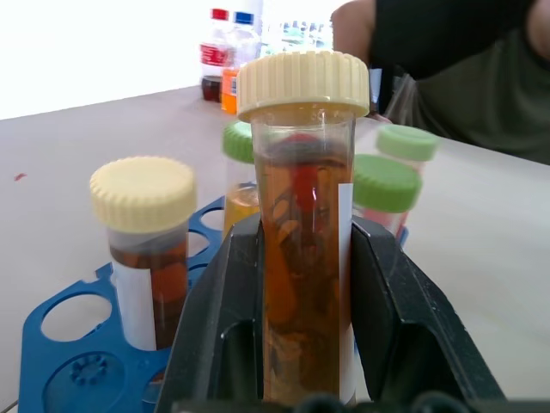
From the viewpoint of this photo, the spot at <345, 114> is 8.1 centimetres away.
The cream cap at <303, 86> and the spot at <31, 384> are 14.5 centimetres apart.
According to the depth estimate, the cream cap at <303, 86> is 7.4 centimetres from the camera.
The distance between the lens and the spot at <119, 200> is 11.2 centimetres.
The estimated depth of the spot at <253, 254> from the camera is 7.4 centimetres.
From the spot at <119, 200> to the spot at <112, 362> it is 7.6 centimetres.
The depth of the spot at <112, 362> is 14.1 centimetres.
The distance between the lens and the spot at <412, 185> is 14.6 centimetres.
